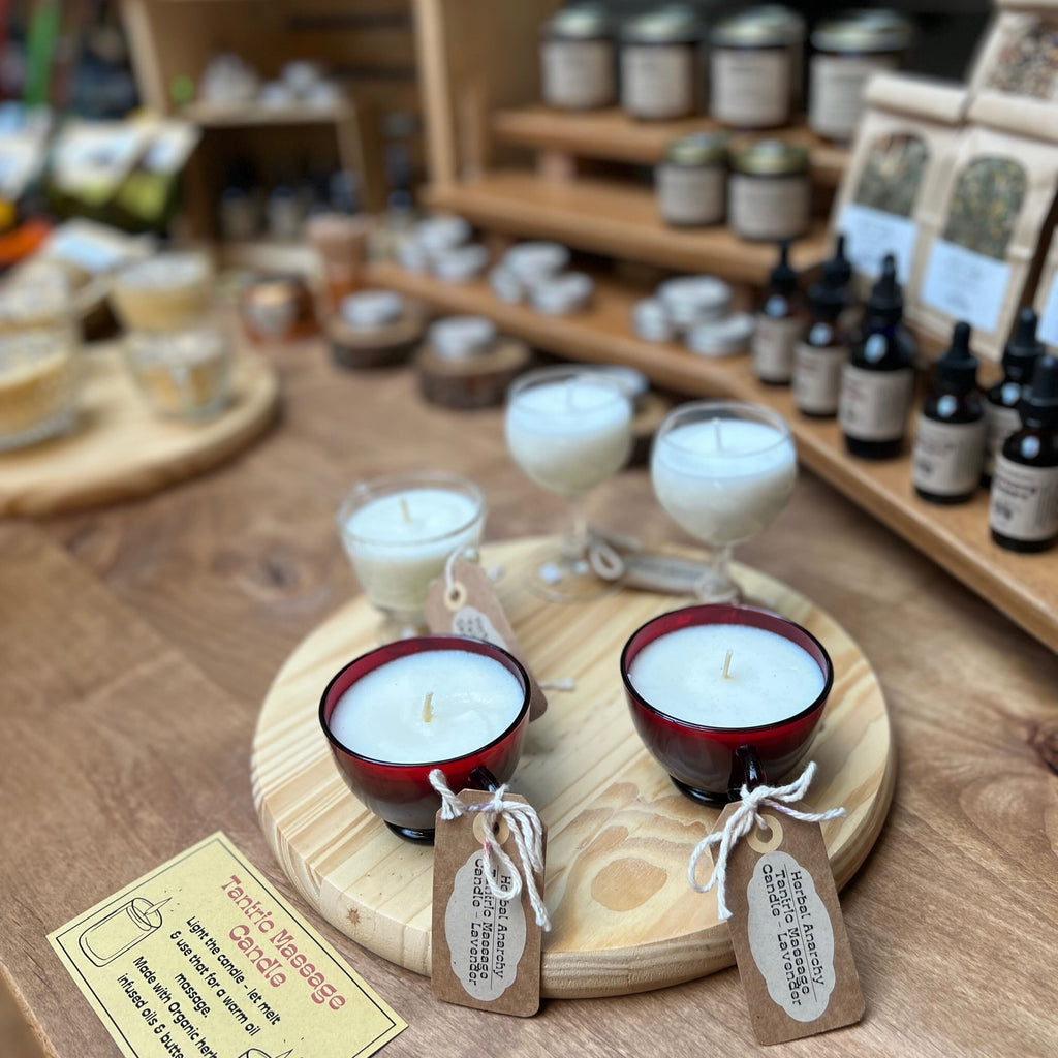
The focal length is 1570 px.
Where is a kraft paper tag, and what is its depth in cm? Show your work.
Location: (790, 931)
Opposite edges: (765, 808), (809, 1034)
Span in pixels = √((809 - 765)² + (1034 - 808)²) = 230 px
True span ≈ 8.6 cm
Distance from the camera = focal length · true span / span in pixels = 1570 · 8.6 / 230 = 58.7 cm
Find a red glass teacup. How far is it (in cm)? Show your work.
Location: (412, 780)
Opposite edges: (364, 803), (512, 657)
Span in pixels = √((512 - 364)² + (803 - 657)²) = 208 px
True span ≈ 8.1 cm
Distance from the camera = focal length · true span / span in pixels = 1570 · 8.1 / 208 = 61.1 cm
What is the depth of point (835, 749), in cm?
67.8
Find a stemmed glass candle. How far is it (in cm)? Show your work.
Location: (569, 458)
Opposite edges: (569, 367), (569, 600)
Span in pixels = 600 - 367 = 233 px
True span ≈ 11.8 cm
Distance from the camera = focal length · true span / span in pixels = 1570 · 11.8 / 233 = 79.5 cm
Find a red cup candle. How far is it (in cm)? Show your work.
Location: (424, 722)
Opposite edges: (341, 769), (523, 670)
Span in pixels = √((523 - 341)² + (769 - 670)²) = 207 px
True span ≈ 8.3 cm
Distance from the camera = focal length · true span / span in pixels = 1570 · 8.3 / 207 = 63.0 cm
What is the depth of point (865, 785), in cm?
65.6
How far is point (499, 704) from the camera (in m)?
0.635
